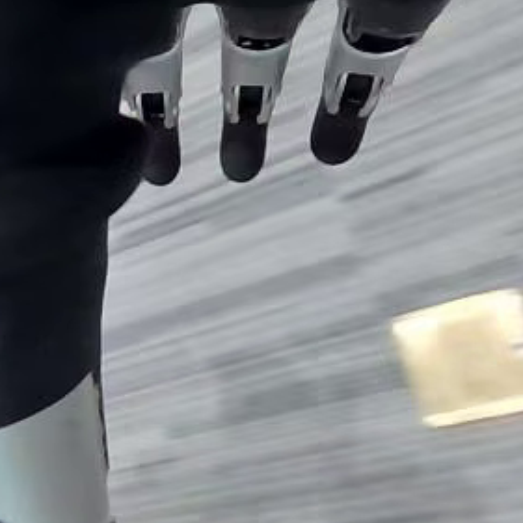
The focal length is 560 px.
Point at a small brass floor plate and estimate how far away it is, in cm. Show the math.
Pixel: (477, 356)
Edges: (460, 300), (492, 419)
Apparent size = sqrt((492 - 460)^2 + (419 - 300)^2) = 123 px
Physical size: about 11.3 cm
Distance = focal length * physical size / apparent size = 560 * 11.3 / 123 = 51.4 cm
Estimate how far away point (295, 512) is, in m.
0.563
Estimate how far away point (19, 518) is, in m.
0.067
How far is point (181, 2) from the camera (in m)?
0.056
